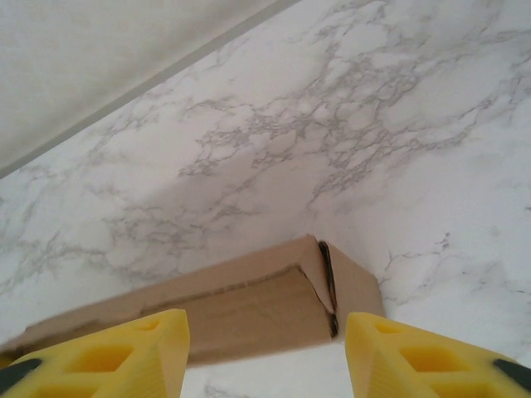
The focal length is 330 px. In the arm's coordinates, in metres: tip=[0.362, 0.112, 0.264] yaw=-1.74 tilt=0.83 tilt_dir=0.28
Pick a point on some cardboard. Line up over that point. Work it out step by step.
Cardboard: at (286, 296)
Where the gripper would land: (337, 316)
Gap right in the picture ≈ -0.023 m
Gap up in the picture ≈ 0.009 m
Picture right, in the arm's axes = (cos(yaw), sin(yaw)) = (cos(-1.74), sin(-1.74)) = (-0.168, -0.986)
Picture up, in the arm's axes = (-sin(yaw), cos(yaw)) = (0.986, -0.168)
Move = gap right × picture right + gap up × picture up = -0.023 × (-0.168, -0.986) + 0.009 × (0.986, -0.168) = (0.013, 0.021) m
New position = tip + move = (0.362, 0.112) + (0.013, 0.021) = (0.375, 0.133) m
Distance to move = √(0.013² + 0.021²) = 0.025 m
Lined up before the move (within 0.02 m)? 0.025 ≥ 0.02, so no
